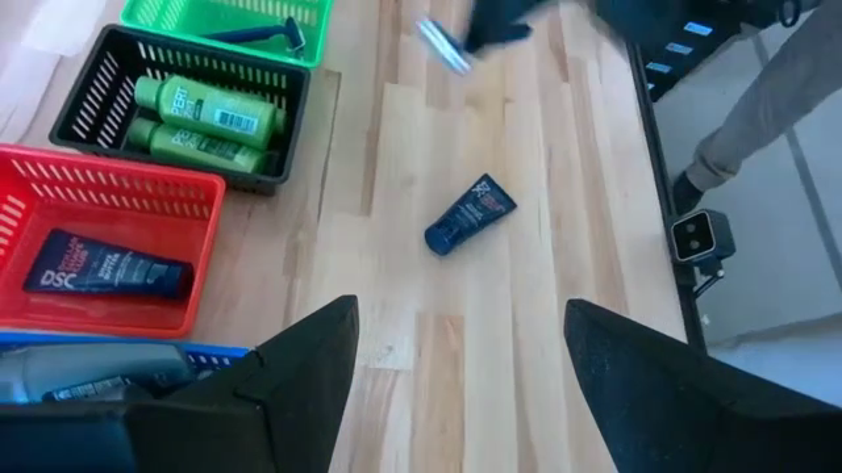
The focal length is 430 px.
[request] open gripper how much for the dark blue tube located at column 483, row 204? Give it in centimetres. A rough figure will do.
[reply] approximately 3 centimetres
[request] Could you estimate how far the barcode located at column 238, row 122 is from the camera? Give it in centimetres. A rough figure will do.
[reply] approximately 32 centimetres
[request] Estimate depth: the dark blue tube located at column 483, row 204. Give it in centimetres. A rough figure will do.
[reply] approximately 39 centimetres
